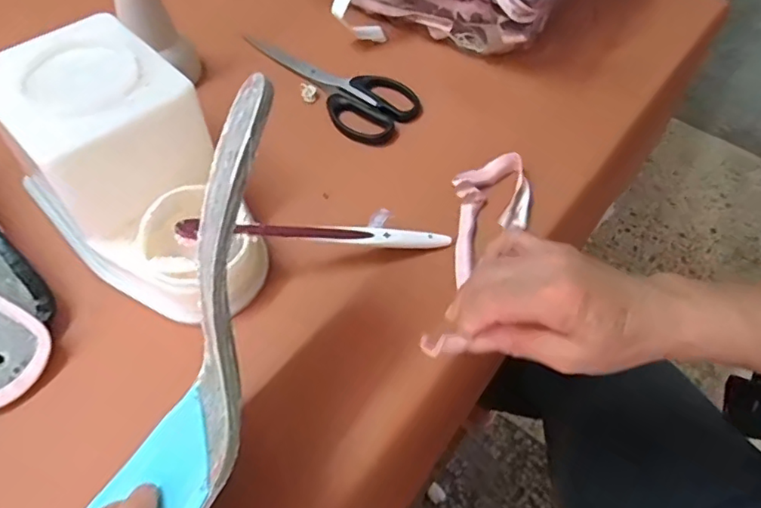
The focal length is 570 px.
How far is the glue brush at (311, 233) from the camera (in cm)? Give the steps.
Edges: (175, 228), (452, 240)
Real span across the view ~ 19.1 cm
Apparent span = sqrt((452 - 175)**2 + (240 - 228)**2) = 277 px
Distance from the camera = focal length * real span / apparent span = 570 * 19.1 / 277 = 39.3 cm
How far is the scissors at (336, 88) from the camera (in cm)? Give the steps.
Edges: (251, 44), (416, 94)
Real span across the view ~ 16.2 cm
Apparent span = sqrt((416 - 251)**2 + (94 - 44)**2) = 172 px
Distance from the camera = focal length * real span / apparent span = 570 * 16.2 / 172 = 53.7 cm
